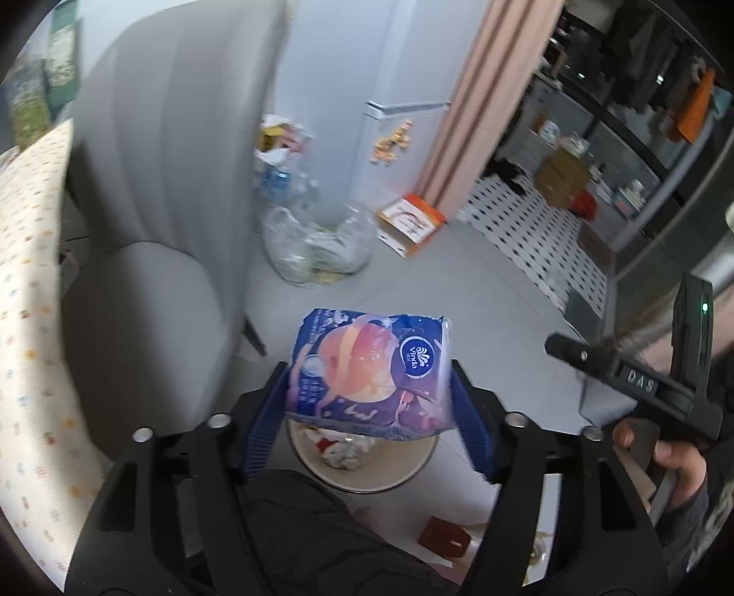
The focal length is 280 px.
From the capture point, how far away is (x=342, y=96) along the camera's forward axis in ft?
2.301

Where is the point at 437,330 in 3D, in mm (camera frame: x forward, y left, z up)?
(119, -31, -16)

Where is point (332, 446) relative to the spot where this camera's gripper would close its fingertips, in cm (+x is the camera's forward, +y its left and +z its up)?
(41.3, 7.4, -29.7)

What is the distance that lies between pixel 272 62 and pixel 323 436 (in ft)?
2.135

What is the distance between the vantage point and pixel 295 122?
895 mm

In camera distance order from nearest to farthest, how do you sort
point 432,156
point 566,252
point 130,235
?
point 130,235 → point 432,156 → point 566,252

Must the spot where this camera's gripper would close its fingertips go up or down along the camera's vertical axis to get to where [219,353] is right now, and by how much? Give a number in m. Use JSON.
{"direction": "down", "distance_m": 0.057}

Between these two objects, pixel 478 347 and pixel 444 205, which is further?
pixel 444 205

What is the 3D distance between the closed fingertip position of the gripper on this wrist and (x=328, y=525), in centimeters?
22.8

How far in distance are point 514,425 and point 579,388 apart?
1411 mm

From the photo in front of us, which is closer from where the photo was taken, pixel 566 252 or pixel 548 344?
pixel 548 344

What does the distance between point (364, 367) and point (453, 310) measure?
1021 mm

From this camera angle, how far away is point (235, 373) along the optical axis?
30.09 inches

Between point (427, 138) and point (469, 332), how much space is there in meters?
0.779

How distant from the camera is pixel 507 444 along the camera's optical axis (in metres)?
0.066

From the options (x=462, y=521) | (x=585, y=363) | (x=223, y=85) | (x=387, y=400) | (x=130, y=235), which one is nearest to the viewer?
(x=387, y=400)

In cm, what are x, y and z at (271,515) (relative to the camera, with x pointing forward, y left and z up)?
(21.1, 9.8, -22.8)

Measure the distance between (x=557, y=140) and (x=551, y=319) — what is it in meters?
1.792

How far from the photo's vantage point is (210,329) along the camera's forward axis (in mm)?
393

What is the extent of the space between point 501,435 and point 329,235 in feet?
2.760

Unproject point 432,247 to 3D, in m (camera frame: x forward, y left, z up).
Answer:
(1.234, -0.296, 0.207)

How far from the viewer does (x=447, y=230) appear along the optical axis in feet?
4.353

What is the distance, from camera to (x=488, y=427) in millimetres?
73

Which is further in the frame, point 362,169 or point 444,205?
point 444,205

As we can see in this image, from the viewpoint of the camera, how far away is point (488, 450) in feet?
0.216

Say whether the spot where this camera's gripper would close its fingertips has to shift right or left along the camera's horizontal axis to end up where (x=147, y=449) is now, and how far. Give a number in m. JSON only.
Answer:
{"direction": "left", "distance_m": 0.062}

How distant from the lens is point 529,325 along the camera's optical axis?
1.129m
